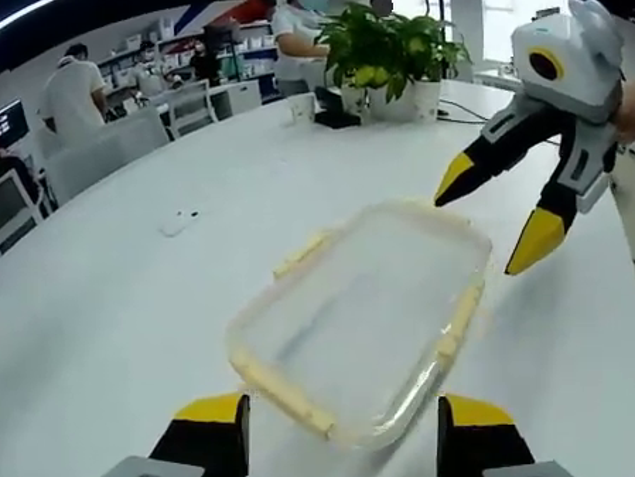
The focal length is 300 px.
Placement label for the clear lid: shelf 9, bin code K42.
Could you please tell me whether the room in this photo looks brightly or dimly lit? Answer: Brightly lit
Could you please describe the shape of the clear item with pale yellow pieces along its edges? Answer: It is a rectangle with rounded corners.
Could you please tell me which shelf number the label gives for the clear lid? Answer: Shelf 9
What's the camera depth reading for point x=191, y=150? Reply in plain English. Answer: Looks like 74.2 cm.
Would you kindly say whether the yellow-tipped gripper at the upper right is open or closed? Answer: It is open, with its two fingers spread apart.
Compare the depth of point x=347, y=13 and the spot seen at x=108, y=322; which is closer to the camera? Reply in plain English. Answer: The spot seen at x=108, y=322, by the look of it.
